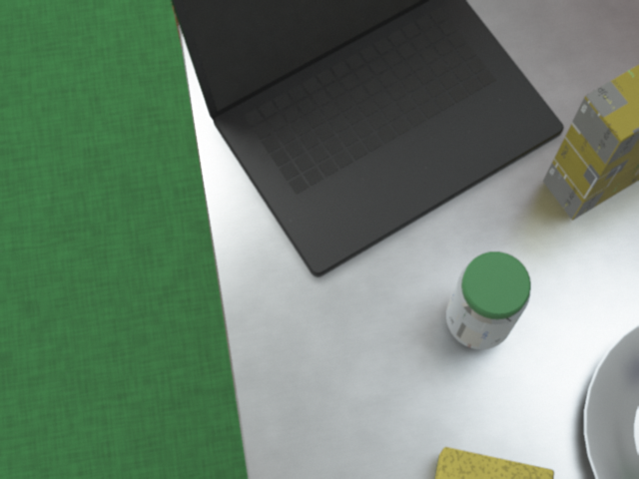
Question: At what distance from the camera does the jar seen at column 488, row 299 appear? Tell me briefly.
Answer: It's roughly 100.1 centimetres from the lens.

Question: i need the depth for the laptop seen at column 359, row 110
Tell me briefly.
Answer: Maybe 118.9 centimetres.

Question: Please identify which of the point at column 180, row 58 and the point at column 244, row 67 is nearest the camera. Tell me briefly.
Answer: The point at column 244, row 67 is nearer the lens.

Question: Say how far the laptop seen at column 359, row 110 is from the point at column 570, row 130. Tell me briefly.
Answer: It's about 24.7 centimetres.

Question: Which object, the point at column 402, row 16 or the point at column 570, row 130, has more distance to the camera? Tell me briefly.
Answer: Farther: the point at column 402, row 16

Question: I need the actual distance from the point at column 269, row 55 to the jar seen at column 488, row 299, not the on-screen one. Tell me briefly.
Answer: Best guess: 36.7 centimetres.

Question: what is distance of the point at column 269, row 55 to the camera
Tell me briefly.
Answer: 115.8 centimetres, roughly.

